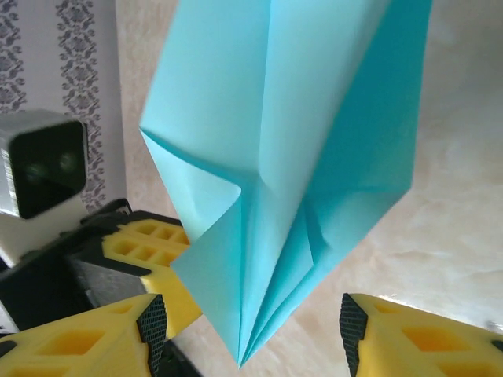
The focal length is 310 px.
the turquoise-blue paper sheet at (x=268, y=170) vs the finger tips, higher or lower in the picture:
higher
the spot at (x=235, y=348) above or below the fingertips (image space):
below
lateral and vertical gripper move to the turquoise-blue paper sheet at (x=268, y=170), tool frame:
0.01 meters to the right and 0.03 meters up
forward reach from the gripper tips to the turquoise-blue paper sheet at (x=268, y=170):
0.04 meters
